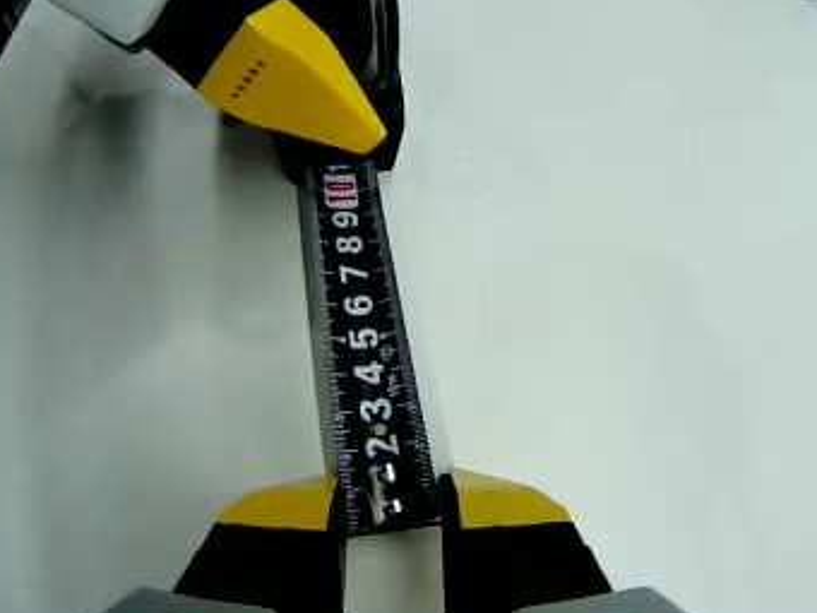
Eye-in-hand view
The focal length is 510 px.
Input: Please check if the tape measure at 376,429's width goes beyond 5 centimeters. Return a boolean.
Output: false
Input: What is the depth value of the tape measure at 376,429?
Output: roughly 11.8 centimeters
